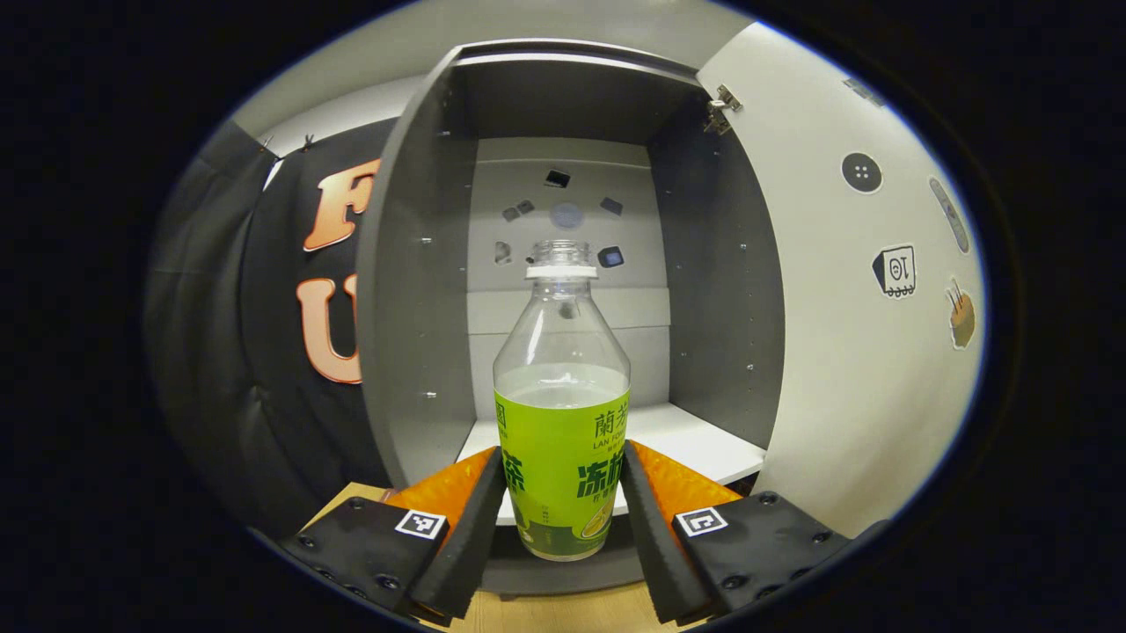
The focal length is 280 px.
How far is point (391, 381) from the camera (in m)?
0.176
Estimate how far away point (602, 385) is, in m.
0.105
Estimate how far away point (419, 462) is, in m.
0.191
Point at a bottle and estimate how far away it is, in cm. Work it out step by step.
Position in the image: (560, 366)
Endpoints: (495, 400), (628, 400)
Size in the image = 628 - 495 = 133 px
Real size ~ 5.5 cm
Distance from the camera = focal length * real size / size in the image = 280 * 5.5 / 133 = 11.6 cm
